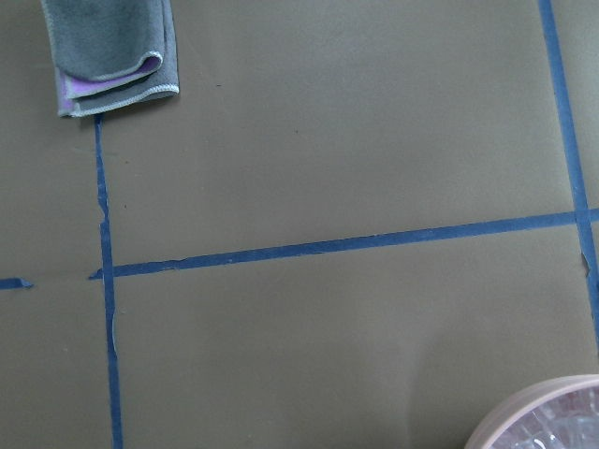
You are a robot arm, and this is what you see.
Work out how far pixel (138, 300) is from the camera's viewpoint. Answer: 384 millimeters
If I drew a straight line from pixel (82, 316) to pixel (146, 436), how long would it be? Answer: 119 millimeters
Less than 770 millimeters between the lens and pixel (82, 316)? Write 1 for yes and 0 for no. Answer: 1
